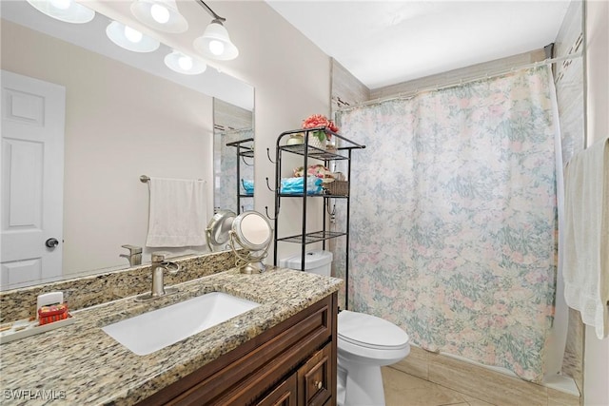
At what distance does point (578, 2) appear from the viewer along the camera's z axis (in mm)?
1566

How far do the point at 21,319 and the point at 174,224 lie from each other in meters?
0.54

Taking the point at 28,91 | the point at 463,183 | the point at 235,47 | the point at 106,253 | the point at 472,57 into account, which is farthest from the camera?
the point at 472,57

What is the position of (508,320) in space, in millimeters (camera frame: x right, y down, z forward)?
(1248, 721, 1668)

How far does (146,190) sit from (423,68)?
2.51m

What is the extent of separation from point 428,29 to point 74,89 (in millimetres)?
2120

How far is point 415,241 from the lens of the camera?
197 centimetres

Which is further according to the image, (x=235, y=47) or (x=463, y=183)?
(x=463, y=183)

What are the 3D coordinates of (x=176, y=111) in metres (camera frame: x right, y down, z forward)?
(-0.57, -0.41, 1.21)

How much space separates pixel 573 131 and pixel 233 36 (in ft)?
6.72

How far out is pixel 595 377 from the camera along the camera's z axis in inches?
52.1

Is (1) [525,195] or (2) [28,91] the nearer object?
(2) [28,91]

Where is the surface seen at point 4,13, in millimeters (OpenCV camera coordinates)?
(-851, -537, 773)

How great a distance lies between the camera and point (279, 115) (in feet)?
6.02

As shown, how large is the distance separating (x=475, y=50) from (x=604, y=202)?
173 cm

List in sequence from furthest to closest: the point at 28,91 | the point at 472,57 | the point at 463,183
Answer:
1. the point at 472,57
2. the point at 463,183
3. the point at 28,91

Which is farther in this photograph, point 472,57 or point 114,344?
point 472,57

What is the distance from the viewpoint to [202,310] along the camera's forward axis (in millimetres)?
1029

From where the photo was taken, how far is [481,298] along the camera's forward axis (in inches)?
68.7

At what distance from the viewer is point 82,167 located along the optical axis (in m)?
0.93

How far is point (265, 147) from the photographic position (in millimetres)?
1714

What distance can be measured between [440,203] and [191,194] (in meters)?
1.59

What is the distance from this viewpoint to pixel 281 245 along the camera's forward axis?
183 centimetres
